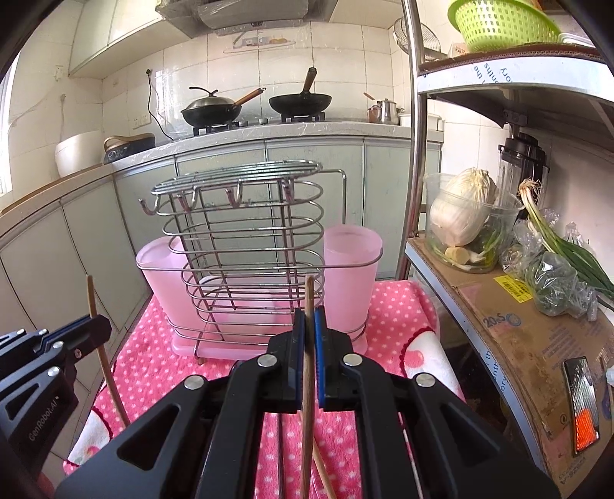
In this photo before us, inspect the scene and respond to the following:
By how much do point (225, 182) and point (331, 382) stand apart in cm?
15.1

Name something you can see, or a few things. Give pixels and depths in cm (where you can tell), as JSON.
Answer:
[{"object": "cabbage", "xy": [461, 215], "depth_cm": 36.7}, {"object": "rack", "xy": [250, 238]}]

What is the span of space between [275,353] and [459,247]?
1.456ft

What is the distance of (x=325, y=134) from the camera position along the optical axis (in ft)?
2.767

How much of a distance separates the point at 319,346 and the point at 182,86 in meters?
1.722

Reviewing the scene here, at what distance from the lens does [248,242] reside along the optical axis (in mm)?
1053

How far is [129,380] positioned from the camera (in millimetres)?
239

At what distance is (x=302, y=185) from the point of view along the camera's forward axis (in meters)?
0.950

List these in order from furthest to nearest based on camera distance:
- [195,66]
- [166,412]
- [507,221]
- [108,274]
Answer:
1. [195,66]
2. [108,274]
3. [507,221]
4. [166,412]

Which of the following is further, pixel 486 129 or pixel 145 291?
pixel 145 291

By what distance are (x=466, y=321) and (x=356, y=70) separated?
59.98 inches

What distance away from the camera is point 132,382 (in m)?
0.238

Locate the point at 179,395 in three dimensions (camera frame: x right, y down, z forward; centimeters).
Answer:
(-4.1, 4.6, 5.7)

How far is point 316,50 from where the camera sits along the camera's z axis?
1075 mm

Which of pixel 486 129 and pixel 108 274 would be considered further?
pixel 108 274

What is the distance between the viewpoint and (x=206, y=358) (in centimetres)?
29.8

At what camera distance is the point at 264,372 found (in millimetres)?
74

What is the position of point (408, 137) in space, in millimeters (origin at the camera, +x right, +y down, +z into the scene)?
(427, -489, 862)
